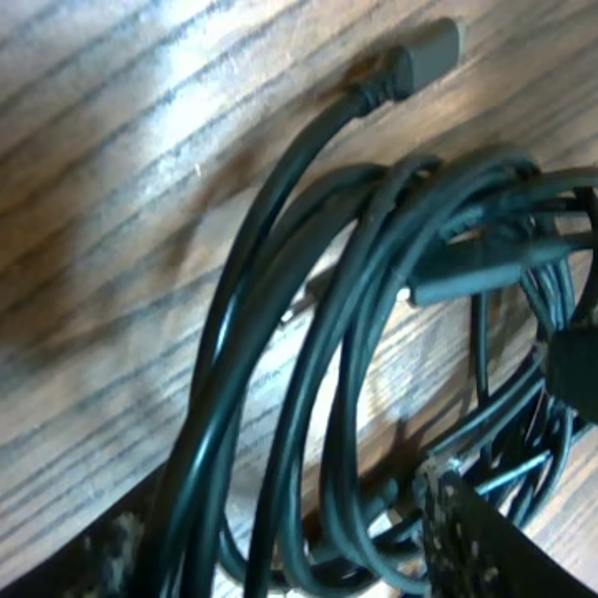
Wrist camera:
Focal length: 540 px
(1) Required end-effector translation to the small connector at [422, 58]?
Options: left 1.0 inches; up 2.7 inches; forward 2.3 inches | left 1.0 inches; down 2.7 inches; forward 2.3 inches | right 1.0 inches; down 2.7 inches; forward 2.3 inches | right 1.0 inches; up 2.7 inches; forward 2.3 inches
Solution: right 1.0 inches; up 2.7 inches; forward 2.3 inches
